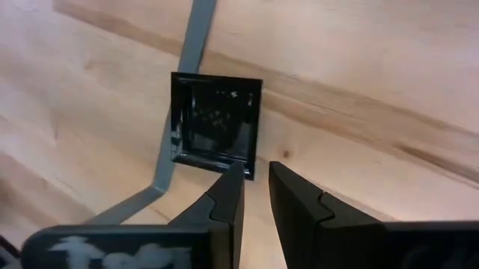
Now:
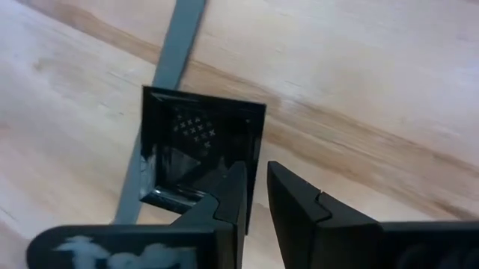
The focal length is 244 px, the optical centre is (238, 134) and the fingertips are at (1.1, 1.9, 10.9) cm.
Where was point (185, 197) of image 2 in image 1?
[208, 158]
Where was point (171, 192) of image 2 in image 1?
[196, 155]
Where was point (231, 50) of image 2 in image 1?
[236, 40]
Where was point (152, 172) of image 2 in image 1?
[180, 139]
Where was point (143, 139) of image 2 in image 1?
[172, 114]
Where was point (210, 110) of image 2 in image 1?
[221, 87]
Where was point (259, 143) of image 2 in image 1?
[258, 110]
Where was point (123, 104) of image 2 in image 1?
[155, 90]
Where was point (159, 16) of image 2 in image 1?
[178, 18]
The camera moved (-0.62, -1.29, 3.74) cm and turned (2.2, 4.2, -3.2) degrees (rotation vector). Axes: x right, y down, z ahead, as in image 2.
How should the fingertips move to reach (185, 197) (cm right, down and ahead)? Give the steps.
Match in image 1: (208, 158)
Lens distortion: small
With the camera's turn undone = (208, 158) rotated by (-2.2, -4.2, 3.2) degrees = (188, 166)
Parallax in y = 166 - 197 = -31 px
Pixels from centre = 166 - 134 = 32 px
Depth = (focal length * move down - pixels from centre * move ahead) / parallax = (244 * (-1.29) - 32 * 3.74) / (-31) = (-314.76 - 119.68) / (-31) = -434.44 / (-31) = 14.0 cm
Right of the camera = (x - centre x) * depth / focal length = (185 - 238) * 14.0 / 244 = -3.0 cm
Down from the camera = (y - centre y) * depth / focal length = (197 - 134) * 14.0 / 244 = 3.6 cm
From the fingertips = (right, down, depth) - fingertips = (-3.0, 3.6, 14.0) - (1.1, 1.9, 10.9) = (-4.1, 1.7, 3.1) cm
Would closing now pinch that exact spot? no
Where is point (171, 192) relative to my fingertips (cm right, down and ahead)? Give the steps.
Match in image 1: (196, 155)
Lens distortion: small
With the camera's turn undone = (196, 155) rotated by (-2.2, -4.2, 3.2) degrees = (176, 162)
Parallax in y = 162 - 192 = -30 px
Pixels from centre = 162 - 134 = 28 px
Depth = (focal length * move down - pixels from centre * move ahead) / parallax = (244 * (-1.29) - 28 * 3.74) / (-30) = (-314.76 - 104.72) / (-30) = -419.48 / (-30) = 14.0 cm
Right of the camera = (x - centre x) * depth / focal length = (171 - 238) * 14.0 / 244 = -3.8 cm
Down from the camera = (y - centre y) * depth / focal length = (192 - 134) * 14.0 / 244 = 3.3 cm
From the fingertips = (right, down, depth) - fingertips = (-3.8, 3.3, 14.0) - (1.1, 1.9, 10.9) = (-4.9, 1.4, 3.1) cm
Would closing now pinch that exact spot? no
